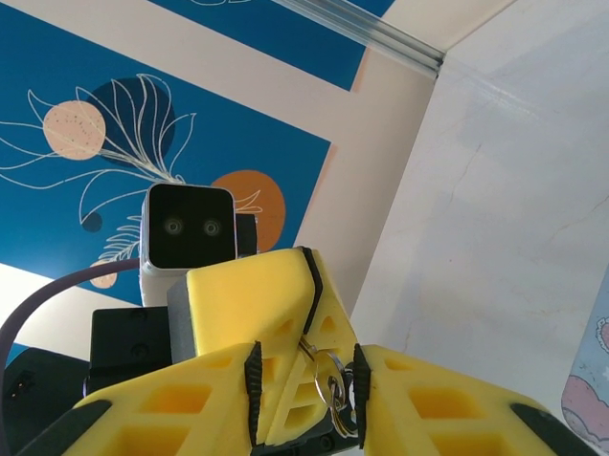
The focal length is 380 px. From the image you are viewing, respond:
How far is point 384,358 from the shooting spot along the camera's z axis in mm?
82

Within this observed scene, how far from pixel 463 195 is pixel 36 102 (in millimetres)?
698

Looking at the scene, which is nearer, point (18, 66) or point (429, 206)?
point (429, 206)

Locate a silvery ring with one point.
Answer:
(328, 380)

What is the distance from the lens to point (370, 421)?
0.251 ft

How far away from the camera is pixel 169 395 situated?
2.81 inches

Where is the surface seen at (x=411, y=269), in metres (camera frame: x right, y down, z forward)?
(0.151, 0.058, 0.534)

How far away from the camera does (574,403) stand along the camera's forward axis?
18.5 cm

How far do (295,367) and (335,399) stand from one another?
0.046 feet

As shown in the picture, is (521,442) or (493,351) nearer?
(521,442)

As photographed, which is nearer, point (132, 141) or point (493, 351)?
point (493, 351)

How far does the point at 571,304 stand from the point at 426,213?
0.274 m

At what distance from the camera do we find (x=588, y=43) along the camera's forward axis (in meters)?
0.365

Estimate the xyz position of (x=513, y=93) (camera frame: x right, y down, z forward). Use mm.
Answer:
(252, -163, 449)

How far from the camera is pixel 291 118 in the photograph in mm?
717

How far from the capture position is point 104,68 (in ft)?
2.129

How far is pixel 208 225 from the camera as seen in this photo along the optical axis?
18.0cm

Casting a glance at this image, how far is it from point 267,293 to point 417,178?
1.857 feet
